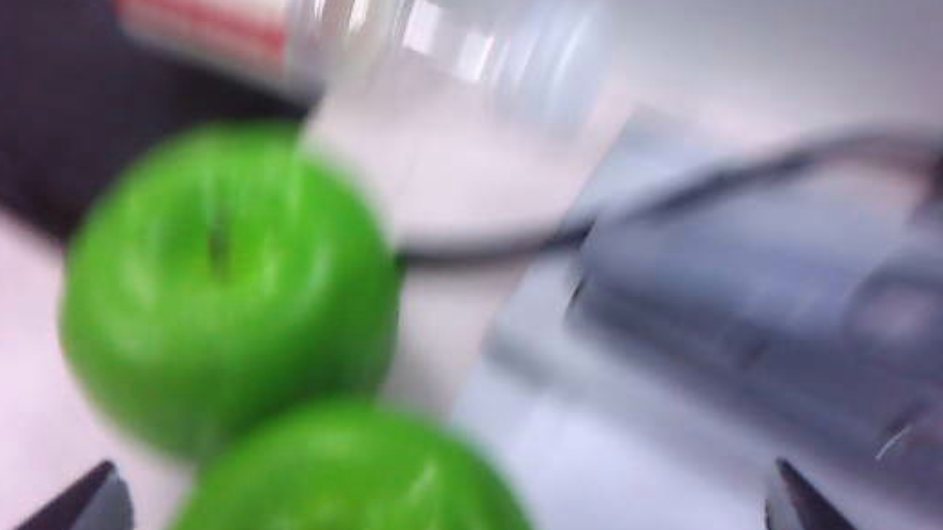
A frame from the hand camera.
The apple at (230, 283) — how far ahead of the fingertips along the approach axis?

Approximately 8.0 centimetres

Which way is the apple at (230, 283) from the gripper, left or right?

Left

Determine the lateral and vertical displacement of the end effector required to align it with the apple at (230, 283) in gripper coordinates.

Left 5.8 centimetres and down 4.2 centimetres

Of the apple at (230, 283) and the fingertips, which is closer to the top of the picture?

The apple at (230, 283)

